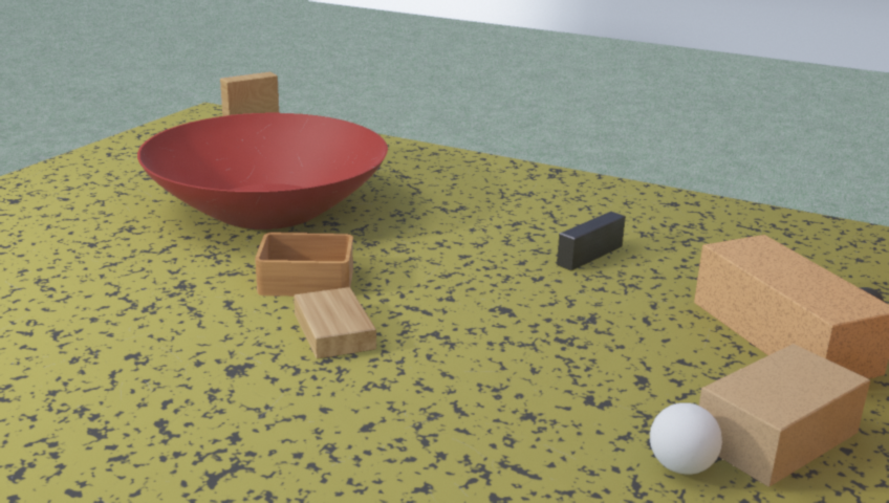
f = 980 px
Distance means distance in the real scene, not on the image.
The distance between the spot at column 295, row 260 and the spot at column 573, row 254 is 22.7 cm.
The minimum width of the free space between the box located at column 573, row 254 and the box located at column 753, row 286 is 10.0 cm.
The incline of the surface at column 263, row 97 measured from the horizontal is 90°.
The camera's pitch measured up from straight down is 66°.
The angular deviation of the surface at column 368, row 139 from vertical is 32°.
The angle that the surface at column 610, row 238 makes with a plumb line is 0°.
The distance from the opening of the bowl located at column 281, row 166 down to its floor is 5.5 cm.
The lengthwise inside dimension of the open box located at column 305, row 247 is 6.6 cm.
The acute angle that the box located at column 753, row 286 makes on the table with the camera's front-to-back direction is 24°.
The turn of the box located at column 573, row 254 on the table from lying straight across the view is 46°.
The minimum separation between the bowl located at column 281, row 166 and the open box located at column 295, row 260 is 2.7 cm.
